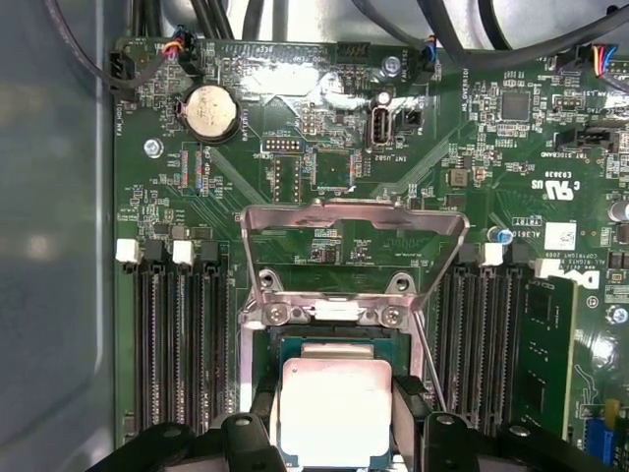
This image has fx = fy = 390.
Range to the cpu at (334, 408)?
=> approx. 15 cm
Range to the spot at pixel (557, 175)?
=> approx. 16 cm
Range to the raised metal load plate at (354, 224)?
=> approx. 16 cm
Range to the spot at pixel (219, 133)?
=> approx. 15 cm
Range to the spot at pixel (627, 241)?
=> approx. 16 cm
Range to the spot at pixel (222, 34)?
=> approx. 17 cm
